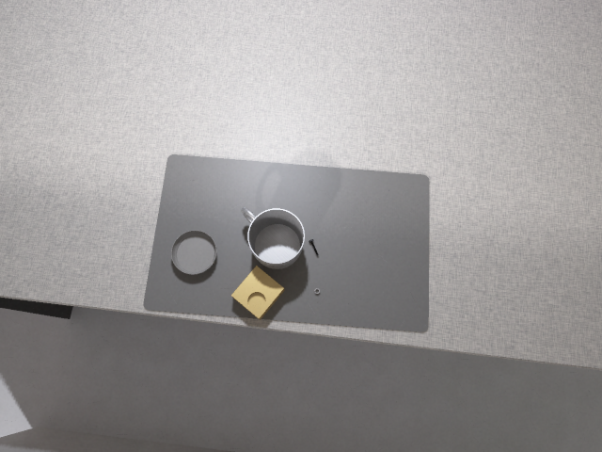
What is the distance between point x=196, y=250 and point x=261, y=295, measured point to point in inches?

6 inches

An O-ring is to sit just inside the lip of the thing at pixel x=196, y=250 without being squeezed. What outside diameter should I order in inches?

3 inches

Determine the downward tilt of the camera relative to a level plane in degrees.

75 deg

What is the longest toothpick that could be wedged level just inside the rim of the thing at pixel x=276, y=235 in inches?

4 inches

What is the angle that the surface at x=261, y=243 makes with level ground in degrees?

0 deg

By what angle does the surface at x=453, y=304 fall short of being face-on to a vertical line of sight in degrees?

0 deg

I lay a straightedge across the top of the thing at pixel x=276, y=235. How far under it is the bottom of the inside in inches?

3 inches

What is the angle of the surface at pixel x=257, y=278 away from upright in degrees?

90 deg

